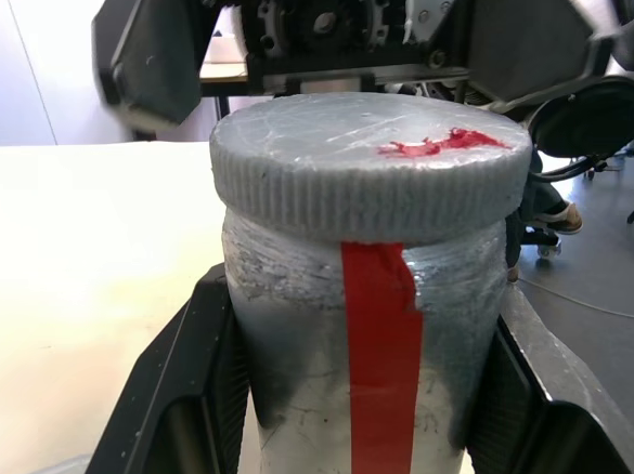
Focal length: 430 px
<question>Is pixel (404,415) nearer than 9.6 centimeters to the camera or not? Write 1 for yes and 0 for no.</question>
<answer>1</answer>
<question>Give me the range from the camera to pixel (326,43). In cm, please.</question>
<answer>Looks like 12.4 centimeters.</answer>
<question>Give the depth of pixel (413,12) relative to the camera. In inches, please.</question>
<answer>About 4.8 inches.</answer>
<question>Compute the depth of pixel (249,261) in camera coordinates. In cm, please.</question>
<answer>Pixel (249,261) sits about 6.2 centimeters away.</answer>
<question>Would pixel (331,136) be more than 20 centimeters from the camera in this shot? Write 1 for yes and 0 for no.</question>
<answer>0</answer>
